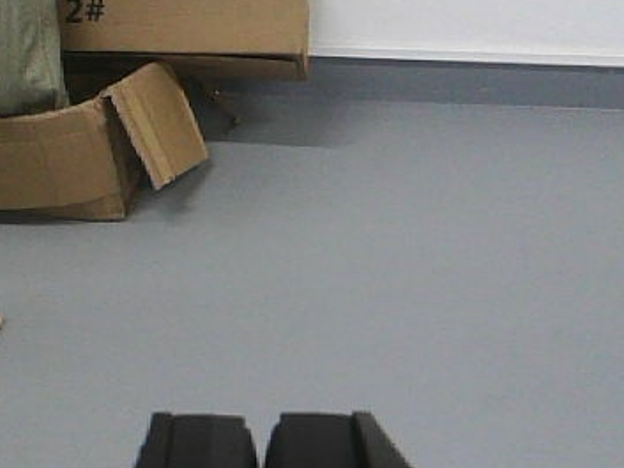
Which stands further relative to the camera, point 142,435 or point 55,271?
point 55,271

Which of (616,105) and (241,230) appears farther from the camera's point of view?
(616,105)

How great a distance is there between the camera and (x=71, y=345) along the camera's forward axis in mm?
1436

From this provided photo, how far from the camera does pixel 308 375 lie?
4.569ft

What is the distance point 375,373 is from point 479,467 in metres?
0.226

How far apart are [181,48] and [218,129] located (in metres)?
0.306

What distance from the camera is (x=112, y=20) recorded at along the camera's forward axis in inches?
69.38

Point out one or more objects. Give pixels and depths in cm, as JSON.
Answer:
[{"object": "grey floor", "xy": [492, 276], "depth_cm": 161.1}]

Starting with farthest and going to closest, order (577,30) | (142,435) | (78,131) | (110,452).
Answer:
(577,30) > (78,131) > (110,452) > (142,435)

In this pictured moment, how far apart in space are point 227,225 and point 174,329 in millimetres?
315

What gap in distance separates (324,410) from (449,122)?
110.2 cm

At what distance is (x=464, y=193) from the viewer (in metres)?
1.829

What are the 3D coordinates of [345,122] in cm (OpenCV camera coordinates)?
(7.8, -26.3, 206.9)

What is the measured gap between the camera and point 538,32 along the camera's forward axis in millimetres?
2055

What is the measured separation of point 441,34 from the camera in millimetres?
2074

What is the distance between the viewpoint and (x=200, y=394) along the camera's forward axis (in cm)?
135.1

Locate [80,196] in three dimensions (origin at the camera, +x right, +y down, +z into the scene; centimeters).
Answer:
(-44.9, -7.2, 167.4)

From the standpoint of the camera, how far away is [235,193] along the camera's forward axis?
1817mm
